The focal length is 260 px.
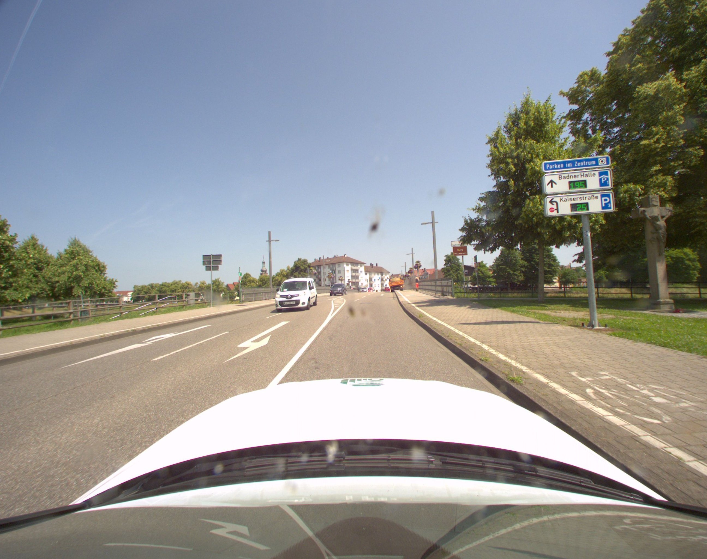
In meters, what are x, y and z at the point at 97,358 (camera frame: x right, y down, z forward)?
(-5.83, 1.77, 5.92)

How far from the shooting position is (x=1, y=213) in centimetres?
907

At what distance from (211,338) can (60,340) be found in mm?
4708

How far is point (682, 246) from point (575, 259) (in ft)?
20.7

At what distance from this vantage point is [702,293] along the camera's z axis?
16.6 m

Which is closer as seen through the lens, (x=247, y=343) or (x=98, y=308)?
(x=247, y=343)

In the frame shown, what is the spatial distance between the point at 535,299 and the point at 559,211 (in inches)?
323

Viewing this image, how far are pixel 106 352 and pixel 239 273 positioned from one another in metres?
16.4

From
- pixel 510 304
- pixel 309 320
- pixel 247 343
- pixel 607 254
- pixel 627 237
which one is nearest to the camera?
pixel 247 343

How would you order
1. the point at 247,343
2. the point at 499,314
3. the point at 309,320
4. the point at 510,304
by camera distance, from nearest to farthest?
the point at 247,343 < the point at 499,314 < the point at 309,320 < the point at 510,304

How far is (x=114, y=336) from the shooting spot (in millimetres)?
8494

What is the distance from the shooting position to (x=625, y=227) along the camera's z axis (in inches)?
439

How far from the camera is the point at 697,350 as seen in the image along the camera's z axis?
413 centimetres

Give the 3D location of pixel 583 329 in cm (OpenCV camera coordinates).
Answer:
(499, 114, 588)

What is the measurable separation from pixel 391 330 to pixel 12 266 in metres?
13.8

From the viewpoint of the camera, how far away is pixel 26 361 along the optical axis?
614 centimetres

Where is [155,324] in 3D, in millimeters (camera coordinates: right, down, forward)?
(-8021, 1832, 10480)

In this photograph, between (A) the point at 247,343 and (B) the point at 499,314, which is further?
(B) the point at 499,314

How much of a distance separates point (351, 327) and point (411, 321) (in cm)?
227

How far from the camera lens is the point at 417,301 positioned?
15.2 meters

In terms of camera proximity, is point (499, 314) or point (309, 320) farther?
point (309, 320)

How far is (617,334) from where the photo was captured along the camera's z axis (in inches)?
210

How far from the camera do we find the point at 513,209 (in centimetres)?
1154
